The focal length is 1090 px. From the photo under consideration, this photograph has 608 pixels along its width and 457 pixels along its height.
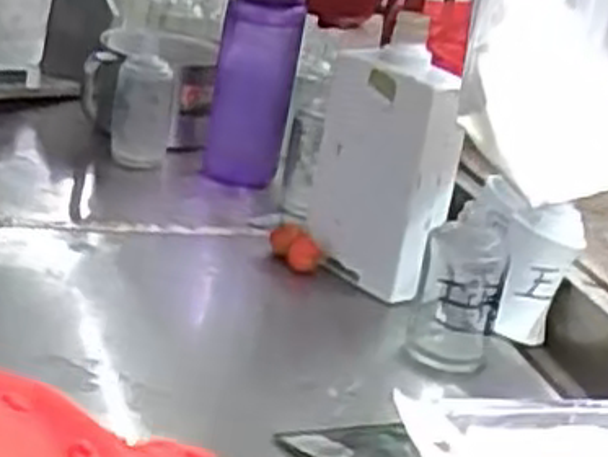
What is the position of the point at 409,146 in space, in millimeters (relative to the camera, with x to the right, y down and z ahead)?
(76, -59, 794)

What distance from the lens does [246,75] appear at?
41.06 inches

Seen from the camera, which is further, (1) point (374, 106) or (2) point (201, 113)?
(2) point (201, 113)

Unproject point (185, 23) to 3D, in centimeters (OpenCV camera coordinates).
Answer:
(-13.4, -23.0, 122.0)

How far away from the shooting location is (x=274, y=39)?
999 millimetres

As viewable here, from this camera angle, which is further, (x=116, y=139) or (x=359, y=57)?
(x=116, y=139)

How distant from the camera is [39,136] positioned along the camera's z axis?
3.533ft

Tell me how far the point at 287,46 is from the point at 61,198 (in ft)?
0.83

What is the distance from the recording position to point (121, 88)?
40.53 inches

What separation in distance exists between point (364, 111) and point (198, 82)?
30.4cm

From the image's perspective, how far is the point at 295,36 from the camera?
1001 millimetres

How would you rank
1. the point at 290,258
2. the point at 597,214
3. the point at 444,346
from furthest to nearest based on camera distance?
the point at 597,214, the point at 290,258, the point at 444,346

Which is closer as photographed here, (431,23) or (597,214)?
(431,23)

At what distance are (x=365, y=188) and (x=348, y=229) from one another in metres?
0.06

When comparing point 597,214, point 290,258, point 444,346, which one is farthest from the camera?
point 597,214

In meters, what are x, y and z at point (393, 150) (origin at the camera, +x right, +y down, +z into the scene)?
(0.065, -0.057, 0.804)

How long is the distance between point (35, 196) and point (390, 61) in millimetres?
348

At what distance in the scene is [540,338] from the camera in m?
0.82

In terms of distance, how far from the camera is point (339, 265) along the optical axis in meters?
0.85

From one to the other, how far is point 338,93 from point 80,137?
0.33 m

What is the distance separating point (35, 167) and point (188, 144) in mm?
165

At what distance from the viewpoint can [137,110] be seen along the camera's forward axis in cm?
104.2

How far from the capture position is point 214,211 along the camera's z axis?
989 mm
